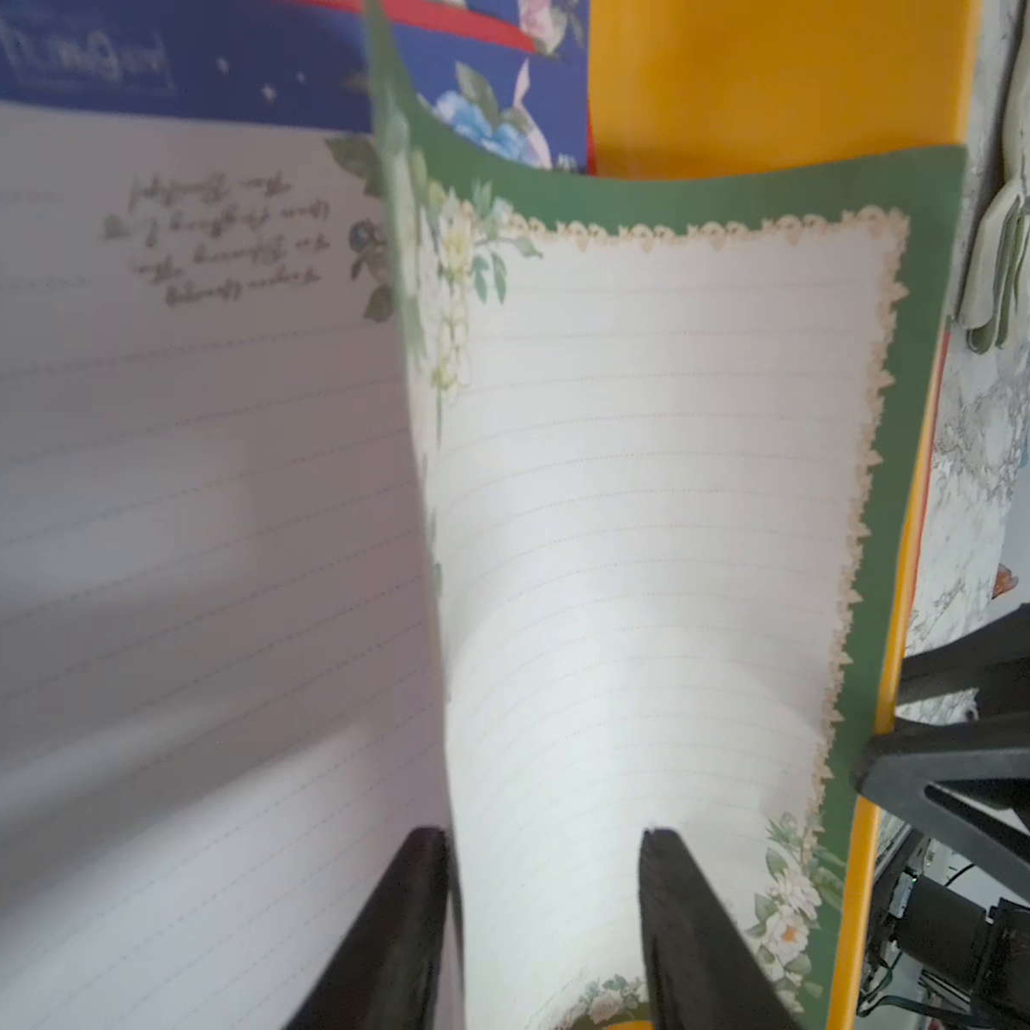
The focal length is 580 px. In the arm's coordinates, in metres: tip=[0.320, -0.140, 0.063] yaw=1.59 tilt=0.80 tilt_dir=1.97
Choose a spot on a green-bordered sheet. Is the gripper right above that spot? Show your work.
Green-bordered sheet: pixel (645, 490)
Where the gripper would land: (416, 752)
Offset right in the image ≈ 0.041 m
Offset up in the image ≈ 0.051 m
Image right, in the arm's axes = (cos(yaw), sin(yaw)) = (cos(1.59), sin(1.59)) = (-0.019, 1.000)
Image up, in the arm's axes = (-sin(yaw), cos(yaw)) = (-1.000, -0.019)
Move = offset right × image right + offset up × image up = 0.041 × (-0.019, 1.000) + 0.051 × (-1.000, -0.019) = (-0.052, 0.040) m
Target = tip + move = (0.320, -0.140) + (-0.052, 0.040) = (0.268, -0.100) m
Distance to move = √((-0.052)² + 0.040²) = 0.066 m
Lined up (within 0.02 m)? 0.066 ≥ 0.02, so no
